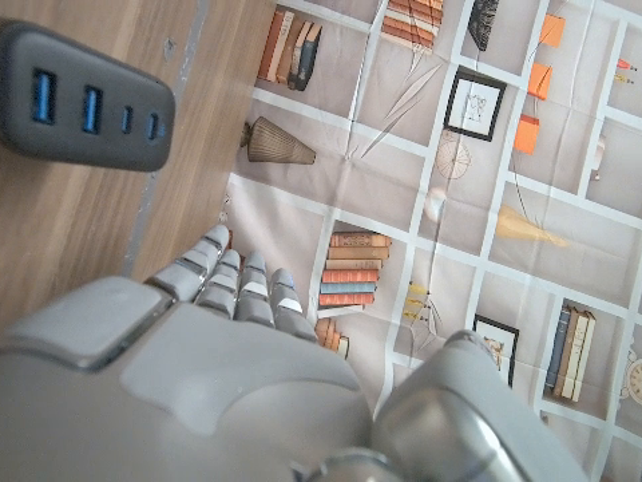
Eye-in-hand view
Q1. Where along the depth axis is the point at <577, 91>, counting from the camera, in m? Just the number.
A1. 0.630

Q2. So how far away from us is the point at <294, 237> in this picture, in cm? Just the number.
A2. 51.4

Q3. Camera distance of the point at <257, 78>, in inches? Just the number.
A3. 20.7

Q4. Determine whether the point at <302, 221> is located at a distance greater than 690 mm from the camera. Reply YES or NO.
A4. NO

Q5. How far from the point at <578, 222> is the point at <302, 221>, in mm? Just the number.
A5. 520

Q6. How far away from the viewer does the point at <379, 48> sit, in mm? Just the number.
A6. 567

